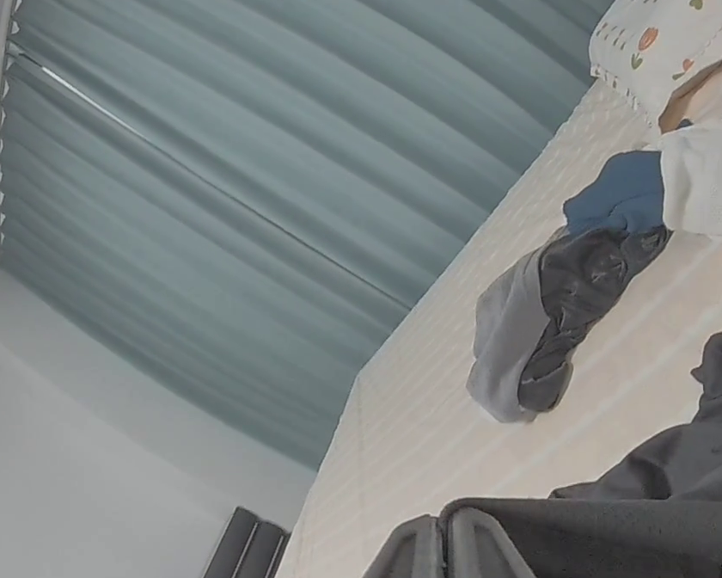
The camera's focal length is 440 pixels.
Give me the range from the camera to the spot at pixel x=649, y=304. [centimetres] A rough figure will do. 43
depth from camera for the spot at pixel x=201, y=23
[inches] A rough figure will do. 63
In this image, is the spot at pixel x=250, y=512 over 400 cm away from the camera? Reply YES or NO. NO
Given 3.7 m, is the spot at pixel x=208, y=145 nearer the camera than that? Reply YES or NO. YES
